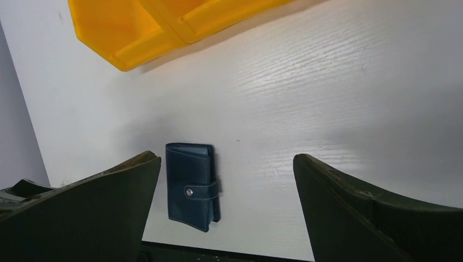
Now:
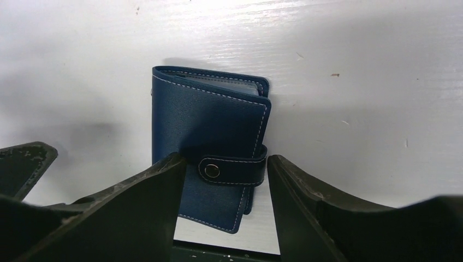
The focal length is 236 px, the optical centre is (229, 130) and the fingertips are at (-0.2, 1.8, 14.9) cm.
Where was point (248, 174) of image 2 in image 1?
[206, 193]
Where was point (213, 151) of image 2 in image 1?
[189, 182]
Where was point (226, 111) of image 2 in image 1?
[192, 162]
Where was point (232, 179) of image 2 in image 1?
[199, 196]
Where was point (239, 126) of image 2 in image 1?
[197, 168]
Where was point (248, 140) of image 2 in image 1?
[203, 175]
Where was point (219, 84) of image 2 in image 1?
[191, 149]
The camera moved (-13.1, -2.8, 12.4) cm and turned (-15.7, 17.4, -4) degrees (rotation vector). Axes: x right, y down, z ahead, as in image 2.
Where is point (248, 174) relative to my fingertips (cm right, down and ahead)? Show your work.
Match in image 1: (206, 193)
Lens distortion: small
Corrected for the turn = (206, 193) rotated by (15.7, -17.4, 4) degrees = (128, 124)
Shift in x = 128 - 248 = -120 px
Pixels from centre = 128 - 229 = -101 px
Depth = (focal length * move right - pixels from centre * move ahead) / shift = (236 * (-13.1) - (-101) * 12.4) / (-120) = (-3091.6 - (-1252.4)) / (-120) = -1839.2 / (-120) = 15.3 cm
Right of the camera = (x - centre x) * depth / focal length = (248 - 229) * 15.3 / 236 = 1.2 cm
Down from the camera = (y - centre y) * depth / focal length = (174 - 130) * 15.3 / 236 = 2.9 cm
From the fingertips = (right, down, depth) - fingertips = (1.2, 2.9, 15.3) - (-0.2, 1.8, 14.9) = (1.4, 1.1, 0.4) cm
Between the fingers? yes
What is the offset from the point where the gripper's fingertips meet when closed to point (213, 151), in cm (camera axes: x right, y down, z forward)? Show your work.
Match in image 1: (189, 182)
Lens distortion: small
Corrected for the turn = (189, 182) rotated by (15.7, -17.4, 4) degrees = (108, 112)
Shift in x = 108 - 213 = -105 px
Pixels from centre = 108 - 229 = -121 px
Depth = (focal length * move right - pixels from centre * move ahead) / shift = (236 * (-13.1) - (-121) * 12.4) / (-105) = (-3091.6 - (-1500.4)) / (-105) = -1591.2 / (-105) = 15.2 cm
Right of the camera = (x - centre x) * depth / focal length = (213 - 229) * 15.2 / 236 = -1.0 cm
Down from the camera = (y - centre y) * depth / focal length = (151 - 130) * 15.2 / 236 = 1.4 cm
From the fingertips = (right, down, depth) - fingertips = (-1.0, 1.4, 15.2) - (-0.2, 1.8, 14.9) = (-0.8, -0.4, 0.3) cm
Between the fingers? yes
